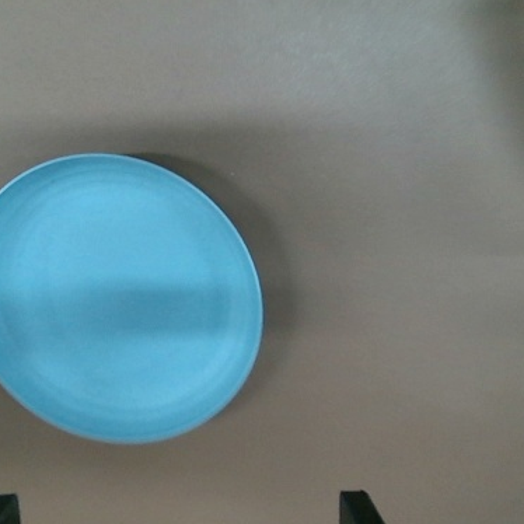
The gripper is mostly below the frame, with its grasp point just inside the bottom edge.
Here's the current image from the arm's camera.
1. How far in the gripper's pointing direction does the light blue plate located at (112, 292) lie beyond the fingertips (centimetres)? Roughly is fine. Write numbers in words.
twenty-one centimetres
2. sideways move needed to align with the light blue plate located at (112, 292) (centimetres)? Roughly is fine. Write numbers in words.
left six centimetres
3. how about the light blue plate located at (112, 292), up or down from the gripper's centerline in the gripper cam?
up
